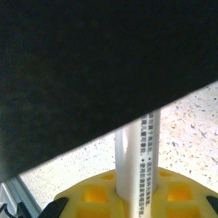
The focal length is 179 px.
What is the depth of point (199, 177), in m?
0.160
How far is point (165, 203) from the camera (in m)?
0.058
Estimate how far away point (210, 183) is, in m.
0.153
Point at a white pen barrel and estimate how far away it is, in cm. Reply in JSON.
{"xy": [138, 145], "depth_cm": 6.1}
